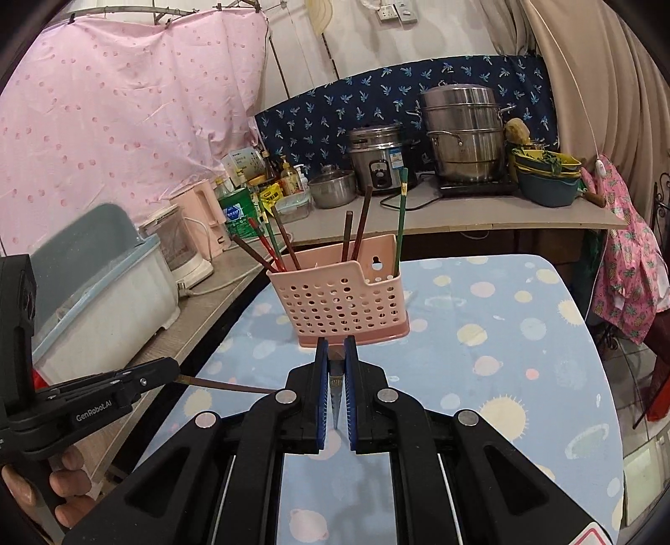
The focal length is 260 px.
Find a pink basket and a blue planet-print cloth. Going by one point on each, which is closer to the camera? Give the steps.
Pink basket: at (331, 299), depth ≈ 36.3 cm
Blue planet-print cloth: at (498, 341), depth ≈ 31.3 cm
Depths: 31.3 < 36.3
Closer to the camera: blue planet-print cloth
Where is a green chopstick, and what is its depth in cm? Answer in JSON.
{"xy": [398, 248], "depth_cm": 35.3}
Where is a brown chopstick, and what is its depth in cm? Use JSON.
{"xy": [240, 243], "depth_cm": 31.9}
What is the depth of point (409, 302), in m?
0.450
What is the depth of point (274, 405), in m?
0.072
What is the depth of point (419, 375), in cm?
31.7
